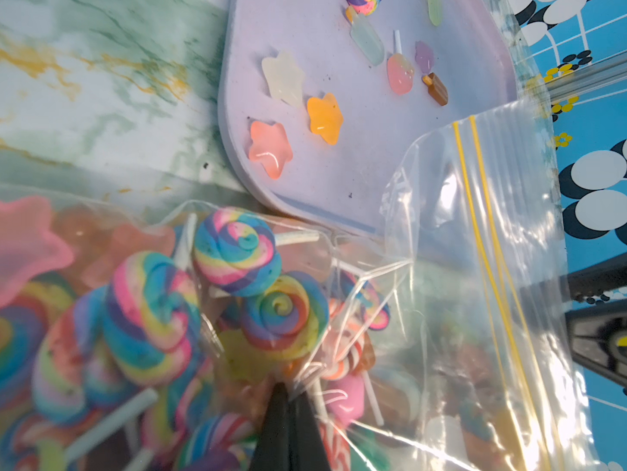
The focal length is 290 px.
the tray located at (x=347, y=171) horizontal offset from tool tip (cm; use signs: + is right): +3.4
the tray located at (x=347, y=171) vertical offset from gripper line, gripper frame (cm; count up as positive): +4.8
fingertip plane to the tray located at (x=347, y=171) (cm): 8.7
